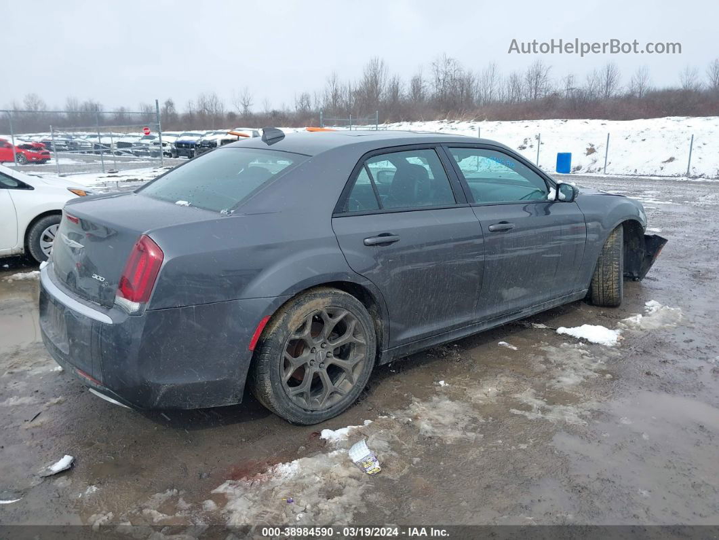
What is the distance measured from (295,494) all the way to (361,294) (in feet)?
3.80

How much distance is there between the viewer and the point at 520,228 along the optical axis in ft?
12.8

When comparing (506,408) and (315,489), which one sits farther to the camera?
(506,408)

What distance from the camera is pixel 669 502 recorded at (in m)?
2.47

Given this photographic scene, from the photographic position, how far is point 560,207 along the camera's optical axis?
431cm

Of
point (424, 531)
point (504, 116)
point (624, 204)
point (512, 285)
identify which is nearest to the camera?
point (424, 531)

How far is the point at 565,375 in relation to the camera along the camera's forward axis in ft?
12.2

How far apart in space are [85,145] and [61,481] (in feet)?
66.6

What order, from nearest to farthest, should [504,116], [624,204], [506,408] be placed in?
[506,408], [624,204], [504,116]

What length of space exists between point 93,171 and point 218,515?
64.2 ft

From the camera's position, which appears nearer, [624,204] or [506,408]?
[506,408]

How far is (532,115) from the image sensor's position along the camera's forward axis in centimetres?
4119

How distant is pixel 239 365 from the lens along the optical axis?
8.89ft

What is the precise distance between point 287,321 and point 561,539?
1562mm

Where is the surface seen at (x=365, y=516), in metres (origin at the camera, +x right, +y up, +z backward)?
(0.03, -1.06, -2.36)

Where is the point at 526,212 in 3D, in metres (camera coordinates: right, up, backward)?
(1.22, 0.42, -4.00)

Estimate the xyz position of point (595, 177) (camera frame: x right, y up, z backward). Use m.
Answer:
(9.65, 3.78, -22.45)

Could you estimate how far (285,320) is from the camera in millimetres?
2799

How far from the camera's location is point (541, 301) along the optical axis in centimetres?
428

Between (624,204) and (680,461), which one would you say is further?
(624,204)

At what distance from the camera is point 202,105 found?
60.8 metres

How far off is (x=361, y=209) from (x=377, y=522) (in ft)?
5.46

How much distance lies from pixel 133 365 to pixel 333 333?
3.56 ft
